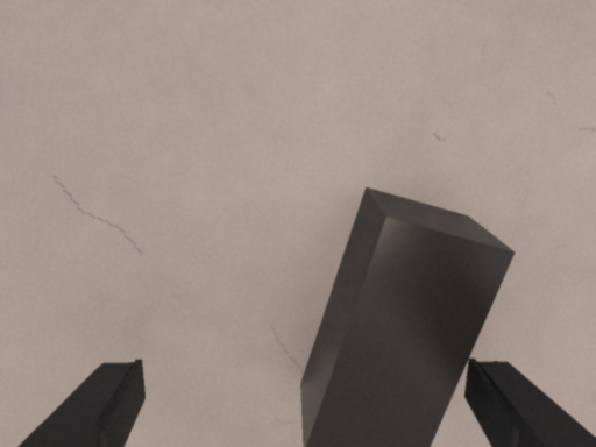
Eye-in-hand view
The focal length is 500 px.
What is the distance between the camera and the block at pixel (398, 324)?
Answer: About 8.8 cm from the camera.
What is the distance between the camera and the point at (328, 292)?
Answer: About 11.0 cm from the camera.
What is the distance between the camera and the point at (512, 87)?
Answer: About 9.8 cm from the camera.
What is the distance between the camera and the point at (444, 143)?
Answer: About 10.1 cm from the camera.
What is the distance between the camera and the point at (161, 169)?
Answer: About 10.2 cm from the camera.
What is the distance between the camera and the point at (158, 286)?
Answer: About 10.9 cm from the camera.
